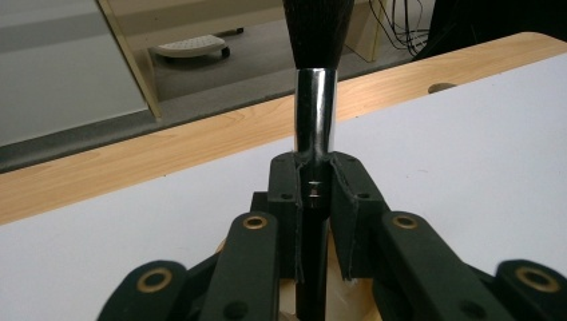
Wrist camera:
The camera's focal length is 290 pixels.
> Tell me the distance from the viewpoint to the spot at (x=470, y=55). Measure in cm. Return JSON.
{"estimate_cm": 42.6}
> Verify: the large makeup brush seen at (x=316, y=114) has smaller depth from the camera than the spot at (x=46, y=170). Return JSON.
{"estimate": true}
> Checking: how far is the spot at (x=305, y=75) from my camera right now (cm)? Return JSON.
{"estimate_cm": 8.2}
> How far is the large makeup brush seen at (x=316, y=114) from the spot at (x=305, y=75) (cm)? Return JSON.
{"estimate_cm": 1.1}
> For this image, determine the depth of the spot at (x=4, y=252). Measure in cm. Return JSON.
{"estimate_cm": 22.1}
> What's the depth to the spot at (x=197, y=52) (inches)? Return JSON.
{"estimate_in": 64.7}
